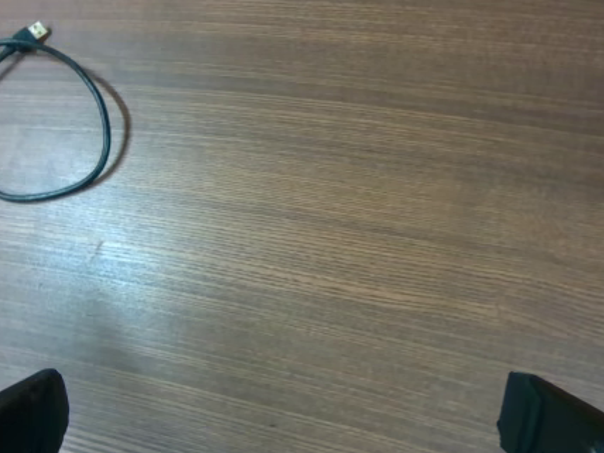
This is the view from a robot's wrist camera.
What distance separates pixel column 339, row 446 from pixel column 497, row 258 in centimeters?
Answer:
16.7 centimeters.
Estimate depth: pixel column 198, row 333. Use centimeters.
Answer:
33.2 centimeters.
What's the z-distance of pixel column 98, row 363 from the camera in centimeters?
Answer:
33.4 centimeters.
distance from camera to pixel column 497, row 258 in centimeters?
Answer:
32.0 centimeters.
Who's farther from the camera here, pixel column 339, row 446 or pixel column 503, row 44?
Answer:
Pixel column 503, row 44.
